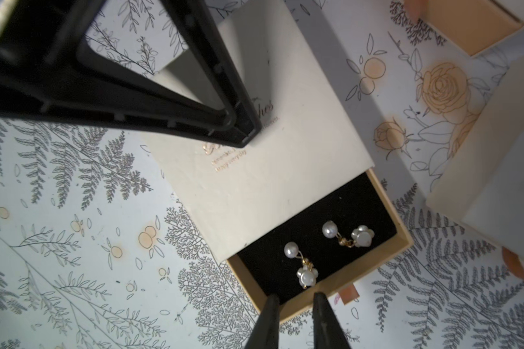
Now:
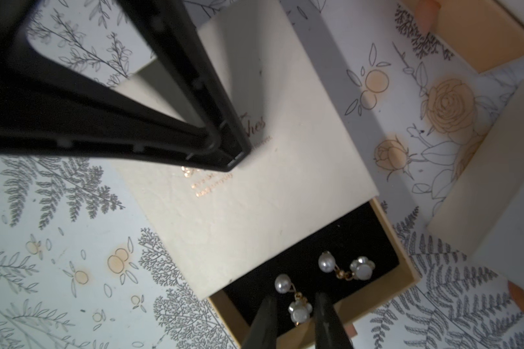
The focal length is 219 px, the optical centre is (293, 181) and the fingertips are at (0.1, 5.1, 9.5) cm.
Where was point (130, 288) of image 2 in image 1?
[158, 261]
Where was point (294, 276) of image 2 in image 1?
[301, 244]
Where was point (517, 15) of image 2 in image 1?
out of view
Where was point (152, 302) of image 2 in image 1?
[176, 274]
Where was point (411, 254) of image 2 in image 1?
[410, 228]
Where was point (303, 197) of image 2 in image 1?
[306, 170]
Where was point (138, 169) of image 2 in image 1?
[167, 149]
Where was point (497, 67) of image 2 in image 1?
[486, 49]
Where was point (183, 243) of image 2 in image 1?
[204, 212]
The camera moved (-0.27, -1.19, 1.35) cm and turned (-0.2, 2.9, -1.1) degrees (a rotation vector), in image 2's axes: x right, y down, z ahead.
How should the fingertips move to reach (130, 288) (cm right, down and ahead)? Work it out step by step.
Match in image 1: (158, 261)
Lens distortion: small
Without the rotation = (158, 261) rotated by (0.2, -2.9, 1.1) degrees = (141, 260)
Parallax in y = 260 − 288 = -28 px
Pixels from centre = 260 − 181 = 79 px
Depth = (focal length × move down − pixels from centre × move ahead) / parallax = (219 × (-1.19) − 79 × 1.35) / (-28) = (-260.61 − 106.65) / (-28) = -367.26 / (-28) = 13.1 cm
Right of the camera ≈ -9.8 cm
Down from the camera ≈ 6.0 cm
From the fingertips = (right, down, depth) − fingertips = (-9.8, 6.0, 13.1) − (0.1, 5.1, 9.5) = (-9.9, 0.9, 3.6) cm
Between the fingers? no
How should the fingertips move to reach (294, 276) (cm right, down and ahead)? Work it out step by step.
Match in image 1: (301, 244)
Lens distortion: small
Without the rotation = (301, 244) rotated by (0.2, -2.9, 1.1) degrees = (289, 243)
Parallax in y = 243 − 276 = -33 px
Pixels from centre = 243 − 181 = 62 px
Depth = (focal length × move down − pixels from centre × move ahead) / parallax = (219 × (-1.19) − 62 × 1.35) / (-33) = (-260.61 − 83.7) / (-33) = -344.31 / (-33) = 10.4 cm
Right of the camera ≈ 0.0 cm
Down from the camera ≈ 4.2 cm
From the fingertips = (right, down, depth) − fingertips = (0.0, 4.2, 10.4) − (0.1, 5.1, 9.5) = (-0.1, -0.9, 0.9) cm
Between the fingers? maybe
